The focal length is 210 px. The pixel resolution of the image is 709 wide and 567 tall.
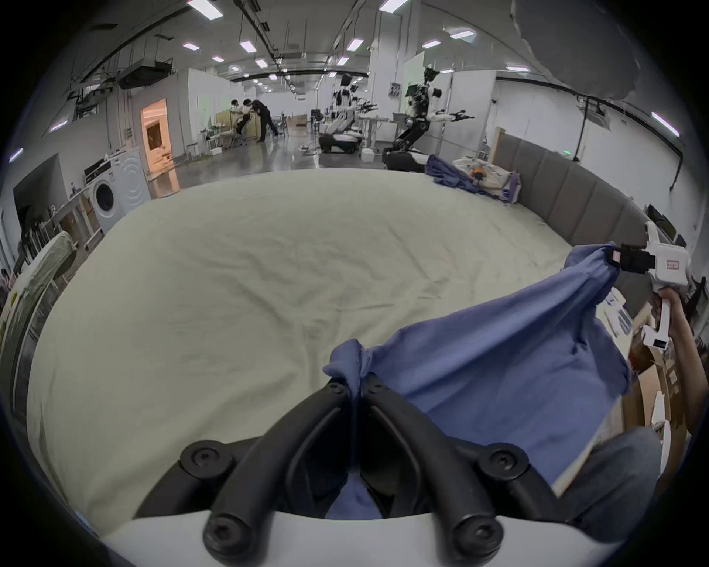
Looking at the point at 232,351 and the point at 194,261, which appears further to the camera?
the point at 194,261

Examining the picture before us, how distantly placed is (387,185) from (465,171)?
1.712ft

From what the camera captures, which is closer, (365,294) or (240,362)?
(240,362)

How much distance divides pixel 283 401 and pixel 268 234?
0.33 m

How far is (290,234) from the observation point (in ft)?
1.32

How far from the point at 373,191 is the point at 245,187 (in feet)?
1.46

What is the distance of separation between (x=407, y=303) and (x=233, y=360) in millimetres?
241

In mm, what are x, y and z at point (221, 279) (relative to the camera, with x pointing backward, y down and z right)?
(-301, -8, -221)

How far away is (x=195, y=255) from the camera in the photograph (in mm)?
342

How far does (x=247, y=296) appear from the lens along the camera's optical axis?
0.28 m

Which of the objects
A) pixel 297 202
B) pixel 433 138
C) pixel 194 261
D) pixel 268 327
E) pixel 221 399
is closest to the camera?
pixel 221 399

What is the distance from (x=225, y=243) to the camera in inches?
14.66

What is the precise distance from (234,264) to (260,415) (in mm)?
257

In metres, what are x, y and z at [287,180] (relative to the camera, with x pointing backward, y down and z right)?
(-0.654, -0.364, -0.235)

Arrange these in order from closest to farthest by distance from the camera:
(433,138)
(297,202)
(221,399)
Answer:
1. (221,399)
2. (297,202)
3. (433,138)

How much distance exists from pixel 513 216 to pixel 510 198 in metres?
0.26

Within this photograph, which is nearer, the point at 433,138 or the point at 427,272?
the point at 427,272

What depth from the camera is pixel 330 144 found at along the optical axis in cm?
320.7

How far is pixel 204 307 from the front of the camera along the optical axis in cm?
25.8

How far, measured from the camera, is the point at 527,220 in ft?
2.06

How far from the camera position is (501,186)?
2.615ft

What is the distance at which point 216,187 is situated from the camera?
641mm

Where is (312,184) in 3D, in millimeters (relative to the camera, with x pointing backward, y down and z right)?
(-631, -331, -138)
